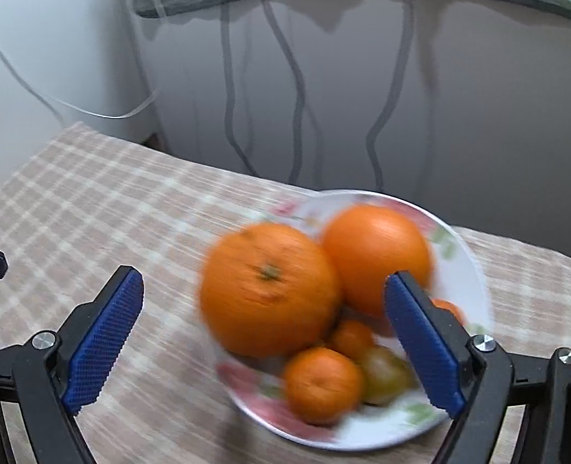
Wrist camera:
Prompt: I want to know how far the spot at column 177, row 195 is from the camera.
Response: The camera is 12.2 in from the spot at column 177, row 195.

Prompt: Please identify which of the spot at column 338, row 458 and the spot at column 66, row 130 is nearest the camera.
Response: The nearer one is the spot at column 338, row 458.

Prompt: From the camera, how far is the spot at column 499, row 229?
Response: The spot at column 499, row 229 sits about 17.4 in away.

Prompt: distance from camera to the spot at column 212, row 385?
Response: Looks like 7.8 in.

Prompt: What's the camera's distance to the spot at column 465, row 179?
Response: Estimated at 16.4 in.

Prompt: Estimate the distance between the camera and the spot at column 236, row 62.
Response: About 17.2 in from the camera.

Prompt: Kindly provide the distance between the spot at column 338, row 458 and the spot at column 66, row 130.
Response: Close to 20.4 in.

